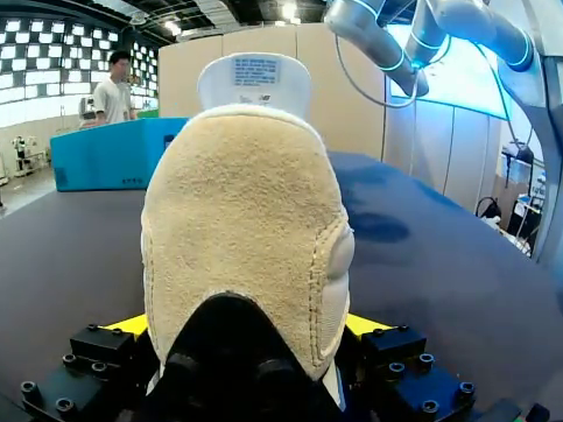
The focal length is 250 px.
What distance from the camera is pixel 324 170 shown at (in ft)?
0.24

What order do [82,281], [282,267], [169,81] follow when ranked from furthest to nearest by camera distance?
[169,81] > [82,281] > [282,267]

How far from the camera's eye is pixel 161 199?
69mm

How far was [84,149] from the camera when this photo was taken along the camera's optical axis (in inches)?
15.29

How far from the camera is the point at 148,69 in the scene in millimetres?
5006

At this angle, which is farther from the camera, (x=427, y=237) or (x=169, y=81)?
(x=169, y=81)

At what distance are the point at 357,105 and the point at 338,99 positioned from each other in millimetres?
175

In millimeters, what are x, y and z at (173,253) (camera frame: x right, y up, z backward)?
(-32, -13, -68)

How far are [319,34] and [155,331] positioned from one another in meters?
2.47

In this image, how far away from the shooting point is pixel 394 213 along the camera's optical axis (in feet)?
1.17

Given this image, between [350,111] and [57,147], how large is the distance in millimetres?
2148

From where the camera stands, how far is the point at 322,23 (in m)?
1.79

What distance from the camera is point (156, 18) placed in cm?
420.0

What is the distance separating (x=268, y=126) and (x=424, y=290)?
0.20m

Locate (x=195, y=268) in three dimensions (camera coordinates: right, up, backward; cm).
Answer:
(-2.5, -1.7, -6.7)

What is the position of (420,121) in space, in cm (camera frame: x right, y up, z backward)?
(131.2, 82.5, -193.0)

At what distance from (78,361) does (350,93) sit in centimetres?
233.0

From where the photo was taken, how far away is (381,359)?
0.223ft

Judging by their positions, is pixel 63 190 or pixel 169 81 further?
pixel 169 81

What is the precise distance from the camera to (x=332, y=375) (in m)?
0.07

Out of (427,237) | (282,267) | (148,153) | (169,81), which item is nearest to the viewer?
(282,267)

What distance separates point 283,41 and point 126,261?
241.1 centimetres
